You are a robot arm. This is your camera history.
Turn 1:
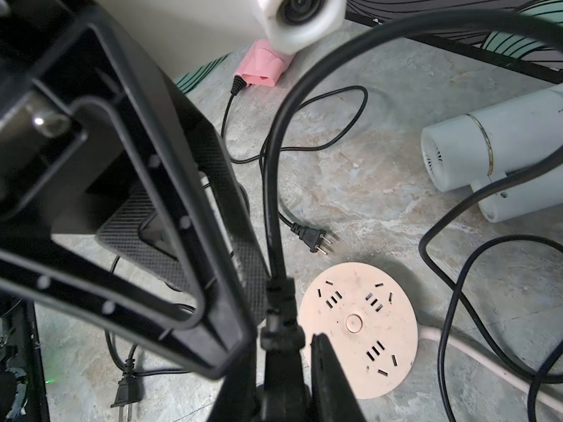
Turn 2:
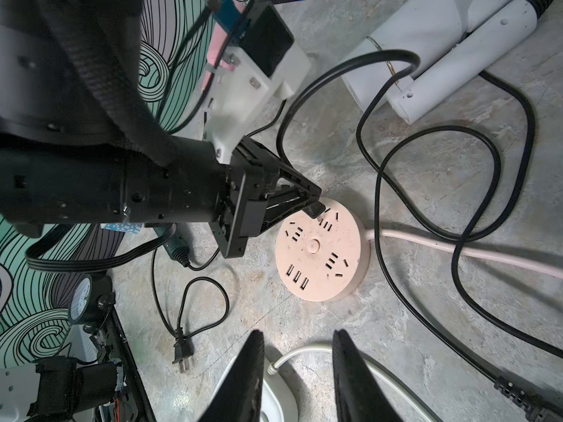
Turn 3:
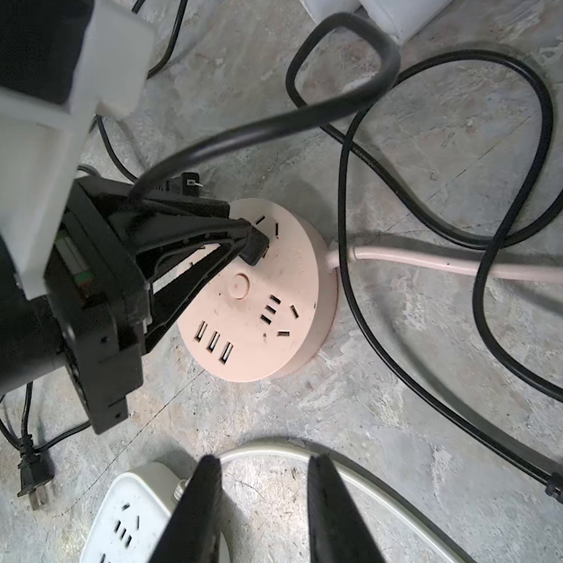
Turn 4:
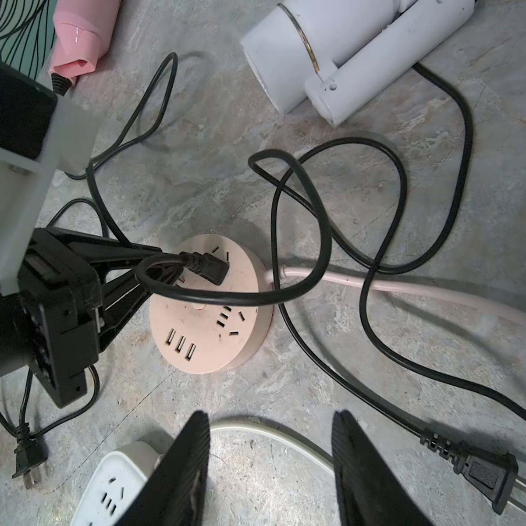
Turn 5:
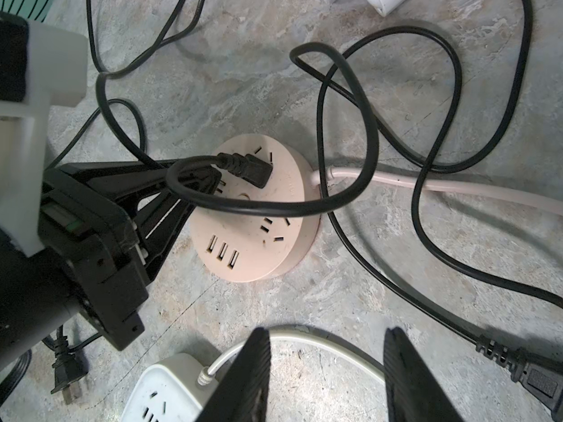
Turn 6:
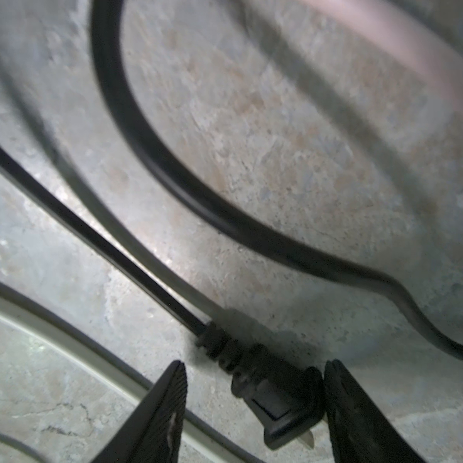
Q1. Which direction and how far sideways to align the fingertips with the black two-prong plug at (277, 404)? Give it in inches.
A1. 0.4 inches right

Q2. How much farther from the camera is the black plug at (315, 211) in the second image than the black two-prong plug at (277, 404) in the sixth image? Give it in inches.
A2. 6.7 inches

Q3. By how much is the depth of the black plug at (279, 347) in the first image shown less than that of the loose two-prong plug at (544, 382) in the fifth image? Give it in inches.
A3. 3.0 inches

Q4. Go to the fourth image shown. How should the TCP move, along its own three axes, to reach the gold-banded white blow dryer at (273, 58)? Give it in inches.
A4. 0.2 inches right / 4.5 inches up / 8.1 inches forward

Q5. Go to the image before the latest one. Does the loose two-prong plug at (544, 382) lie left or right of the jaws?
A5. right

